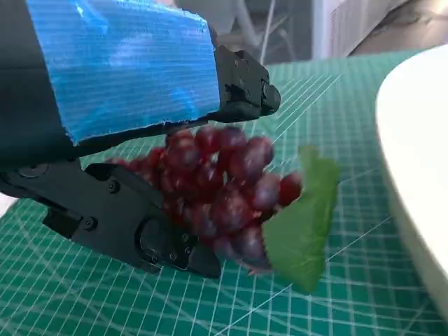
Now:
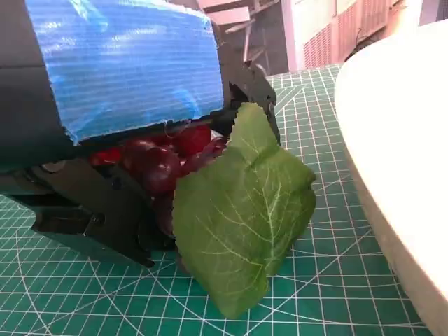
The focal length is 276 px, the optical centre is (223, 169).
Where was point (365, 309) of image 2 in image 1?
[381, 276]
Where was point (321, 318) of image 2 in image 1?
[348, 280]
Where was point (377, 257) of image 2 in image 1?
[395, 239]
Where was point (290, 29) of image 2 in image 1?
out of view
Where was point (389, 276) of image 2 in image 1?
[403, 254]
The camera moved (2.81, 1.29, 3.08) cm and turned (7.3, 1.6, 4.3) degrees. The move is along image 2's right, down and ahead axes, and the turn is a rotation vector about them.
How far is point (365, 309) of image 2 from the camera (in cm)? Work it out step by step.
Match in image 1: (381, 276)
Lens distortion: small
Corrected for the turn = (381, 276) rotated by (-7.3, -1.6, -4.3) degrees = (389, 304)
Shift in x = 389 - 365 = 24 px
Pixels from centre = 389 - 223 = 166 px
Depth = (focal length × move right - pixels from centre × move ahead) / shift = (276 × 2.81 - 166 × 3.08) / 24 = (775.56 - 511.28) / 24 = 264.28 / 24 = 11.0 cm
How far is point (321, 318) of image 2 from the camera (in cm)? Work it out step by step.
Match in image 1: (348, 280)
Lens distortion: small
Corrected for the turn = (348, 280) rotated by (-7.3, -1.6, -4.3) degrees = (356, 311)
Shift in x = 356 - 321 = 35 px
Pixels from centre = 356 - 223 = 133 px
Depth = (focal length × move right - pixels from centre × move ahead) / shift = (276 × 2.81 - 133 × 3.08) / 35 = (775.56 - 409.64) / 35 = 365.92 / 35 = 10.5 cm
